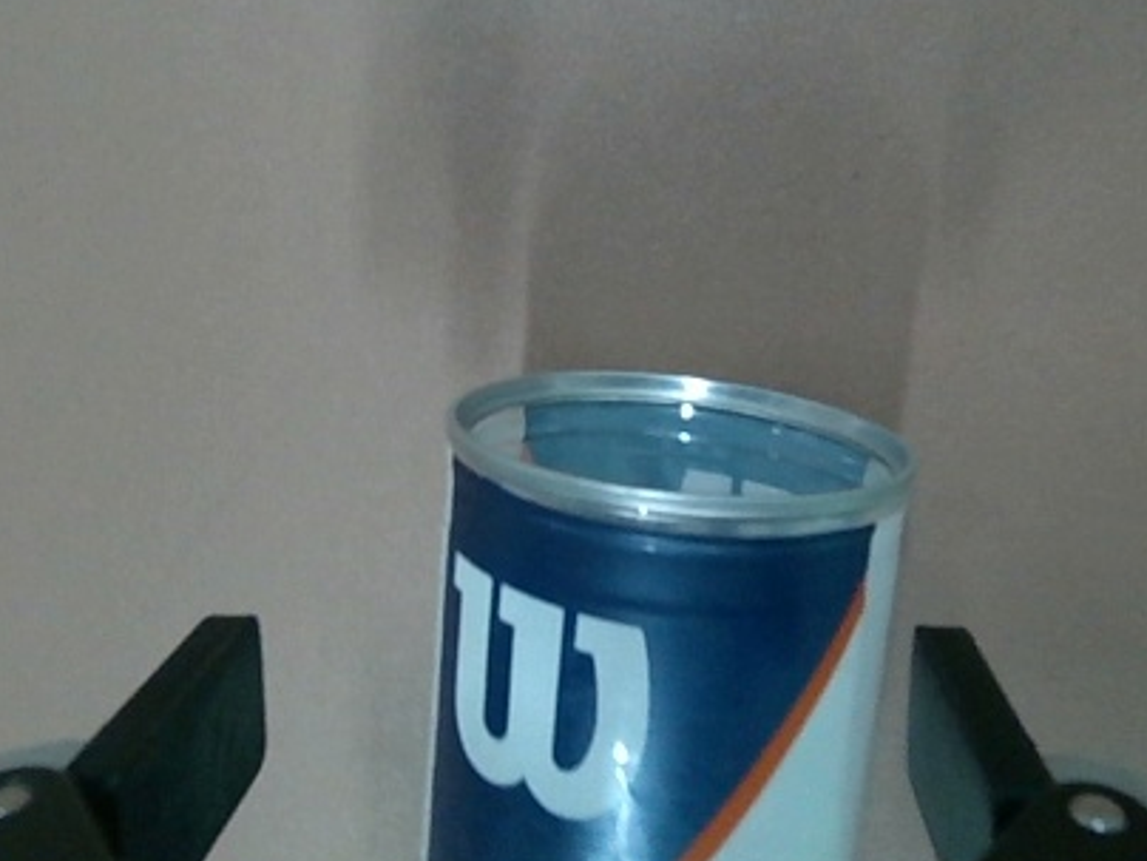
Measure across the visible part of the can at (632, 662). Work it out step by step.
True span: about 6.6 cm
Opposite edges: (440, 652), (880, 676)
Span in pixels = sqrt((880 - 440)^2 + (676 - 652)^2) = 441 px
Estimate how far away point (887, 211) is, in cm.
21.2
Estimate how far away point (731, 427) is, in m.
0.211
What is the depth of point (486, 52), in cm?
21.4
